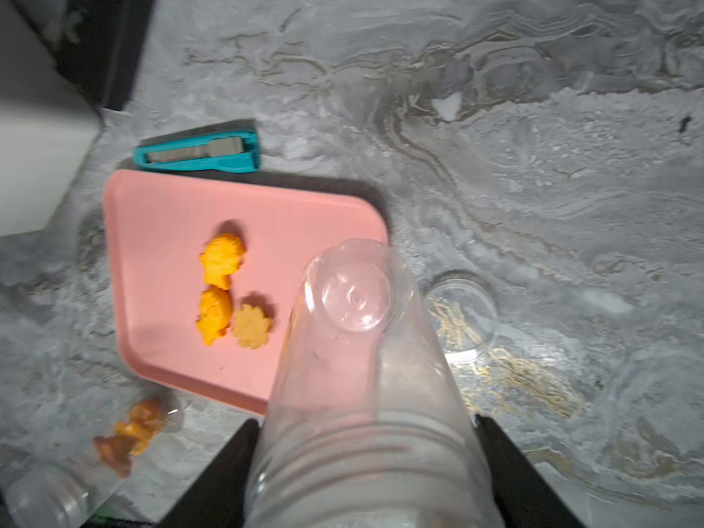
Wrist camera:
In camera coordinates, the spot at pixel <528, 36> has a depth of 209 millimeters.
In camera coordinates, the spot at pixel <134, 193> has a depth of 348 millimeters.
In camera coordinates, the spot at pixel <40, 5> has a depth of 342 millimeters.
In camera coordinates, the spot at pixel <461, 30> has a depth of 222 millimeters.
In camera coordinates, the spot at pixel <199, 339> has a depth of 366 millimeters.
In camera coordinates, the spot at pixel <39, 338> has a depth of 465 millimeters.
